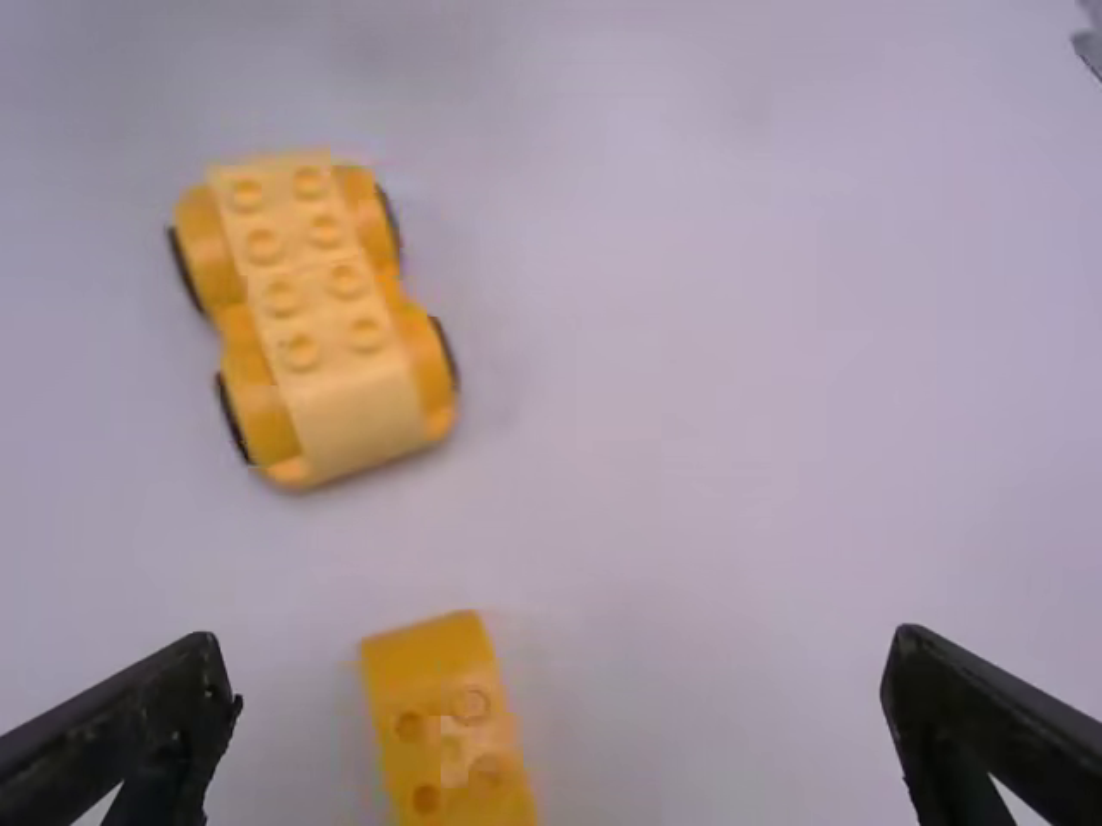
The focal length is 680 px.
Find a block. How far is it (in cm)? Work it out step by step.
Location: (445, 723)
Edges: (377, 744), (513, 714)
Apparent span = √((513 − 377)² + (744 − 714)²) = 139 px
Actual span ≈ 3.2 cm
Depth = focal length × actual span ÷ apparent span = 680 × 3.2 ÷ 139 = 15.7 cm
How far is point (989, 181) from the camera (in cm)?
30.3
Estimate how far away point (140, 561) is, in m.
0.176
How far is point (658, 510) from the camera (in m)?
0.213
